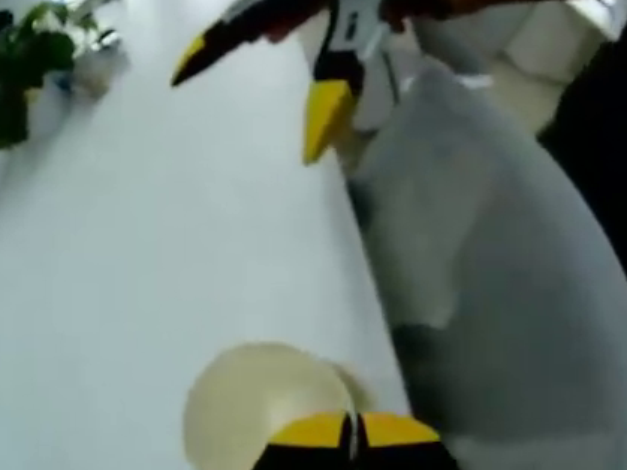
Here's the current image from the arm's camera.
depth to the round white table at (133, 283) - 30.5 cm.
point (121, 238) z-depth - 33.4 cm.
range offset point (500, 193) behind point (361, 69) - 4.5 cm.
straight-line distance point (500, 193) to the round white table at (133, 283) - 35.6 cm.
farther from viewpoint point (101, 295) vs point (124, 419) - Point (101, 295).
camera depth of point (463, 394) - 21.2 cm.
point (199, 315) depth estimate - 28.3 cm.
